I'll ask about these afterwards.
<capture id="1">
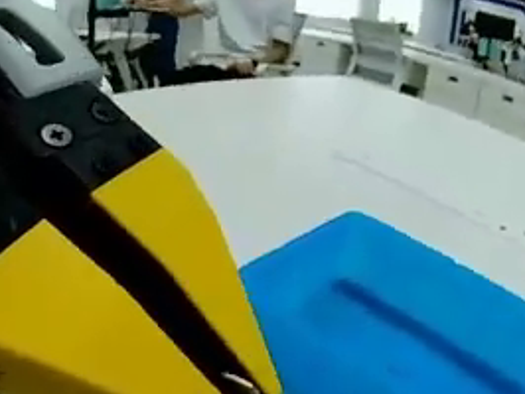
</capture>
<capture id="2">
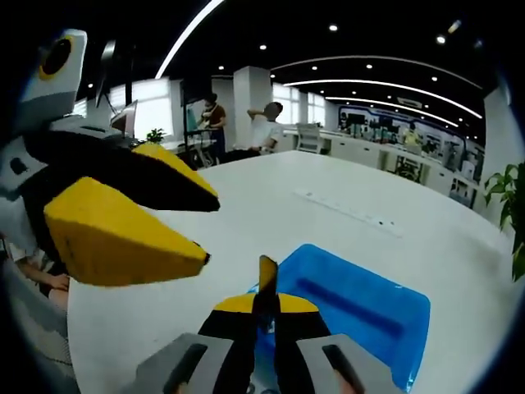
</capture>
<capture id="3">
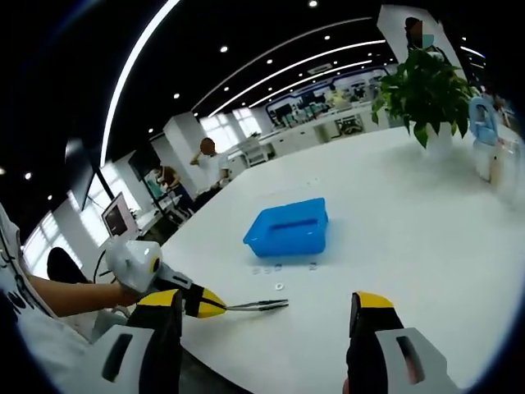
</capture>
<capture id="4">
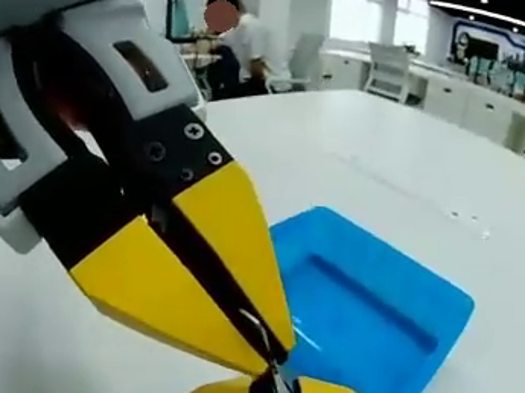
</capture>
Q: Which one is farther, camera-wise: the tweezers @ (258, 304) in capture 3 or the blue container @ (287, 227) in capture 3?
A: Depth comparison of the tweezers @ (258, 304) in capture 3 and the blue container @ (287, 227) in capture 3: the farther is the blue container.
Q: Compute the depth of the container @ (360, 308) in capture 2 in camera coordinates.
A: Relative to the camera, the container @ (360, 308) in capture 2 sits at a depth of 15.4 cm.
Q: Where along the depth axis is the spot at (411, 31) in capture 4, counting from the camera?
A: From where the picture was taken, the spot at (411, 31) in capture 4 is about 488.0 cm away.
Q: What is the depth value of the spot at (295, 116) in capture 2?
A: The camera depth at the spot at (295, 116) in capture 2 is 504.5 cm.
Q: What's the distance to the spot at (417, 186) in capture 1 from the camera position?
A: The distance from the camera to the spot at (417, 186) in capture 1 comes out to 47.8 cm.
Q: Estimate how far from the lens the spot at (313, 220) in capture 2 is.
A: From where the picture was taken, the spot at (313, 220) in capture 2 is about 33.7 cm away.
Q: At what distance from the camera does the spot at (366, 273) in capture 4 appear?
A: The spot at (366, 273) in capture 4 has a depth from the camera of 26.7 cm.
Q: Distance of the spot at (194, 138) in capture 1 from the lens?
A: Seen from the camera, the spot at (194, 138) in capture 1 lies at a depth of 54.2 cm.
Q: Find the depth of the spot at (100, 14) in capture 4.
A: The spot at (100, 14) in capture 4 has a depth from the camera of 8.4 cm.
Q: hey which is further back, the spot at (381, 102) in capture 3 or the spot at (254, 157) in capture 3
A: Out of the spot at (381, 102) in capture 3 and the spot at (254, 157) in capture 3, the one further from the camera is the spot at (254, 157) in capture 3.
